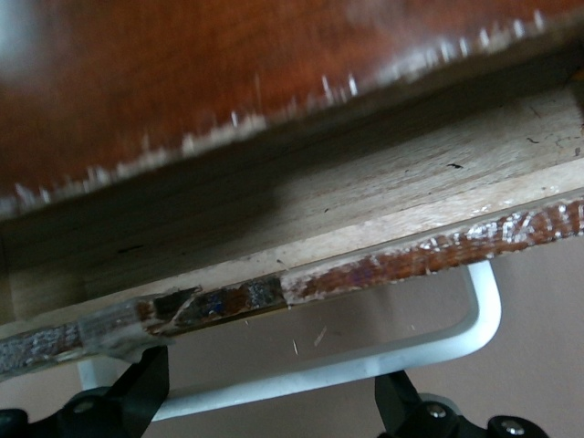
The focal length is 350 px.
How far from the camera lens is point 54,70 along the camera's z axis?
9.9 centimetres

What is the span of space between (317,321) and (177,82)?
23.4 cm

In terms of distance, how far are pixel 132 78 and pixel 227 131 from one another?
0.104 ft

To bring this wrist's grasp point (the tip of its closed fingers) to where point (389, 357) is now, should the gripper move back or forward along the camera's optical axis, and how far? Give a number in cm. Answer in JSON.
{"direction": "back", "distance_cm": 3.8}

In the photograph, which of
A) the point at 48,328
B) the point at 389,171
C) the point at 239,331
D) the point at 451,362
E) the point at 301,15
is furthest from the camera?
the point at 239,331

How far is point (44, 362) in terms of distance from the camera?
0.351 ft

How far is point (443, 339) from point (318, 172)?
0.08 m

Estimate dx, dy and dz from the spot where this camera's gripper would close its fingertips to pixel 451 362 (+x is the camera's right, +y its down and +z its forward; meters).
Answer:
(0.127, 0.042, 0.098)

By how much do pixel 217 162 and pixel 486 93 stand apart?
104 mm

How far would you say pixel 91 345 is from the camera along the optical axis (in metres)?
0.10

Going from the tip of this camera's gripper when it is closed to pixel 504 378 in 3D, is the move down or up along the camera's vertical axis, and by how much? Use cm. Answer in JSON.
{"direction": "down", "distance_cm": 5.0}

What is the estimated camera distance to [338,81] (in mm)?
80

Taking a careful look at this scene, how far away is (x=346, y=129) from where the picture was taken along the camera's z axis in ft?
0.44

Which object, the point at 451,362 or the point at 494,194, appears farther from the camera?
the point at 451,362

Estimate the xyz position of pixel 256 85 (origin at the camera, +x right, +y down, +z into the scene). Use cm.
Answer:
(-0.9, -3.3, 8.4)

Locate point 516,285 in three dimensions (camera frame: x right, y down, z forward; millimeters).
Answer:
(161, 45, 256)

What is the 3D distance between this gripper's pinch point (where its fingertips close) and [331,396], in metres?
0.14

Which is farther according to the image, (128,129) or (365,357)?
(365,357)

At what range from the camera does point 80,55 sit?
3.81 inches

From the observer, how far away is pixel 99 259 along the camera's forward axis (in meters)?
0.15

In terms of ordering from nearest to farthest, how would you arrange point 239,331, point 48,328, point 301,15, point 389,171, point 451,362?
point 301,15
point 48,328
point 389,171
point 451,362
point 239,331

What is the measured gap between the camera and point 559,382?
0.807ft

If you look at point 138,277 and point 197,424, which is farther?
point 197,424

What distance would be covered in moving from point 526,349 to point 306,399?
0.553ft

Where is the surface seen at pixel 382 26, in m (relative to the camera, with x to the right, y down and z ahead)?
(0.020, -0.044, 0.079)

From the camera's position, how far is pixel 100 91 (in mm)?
94
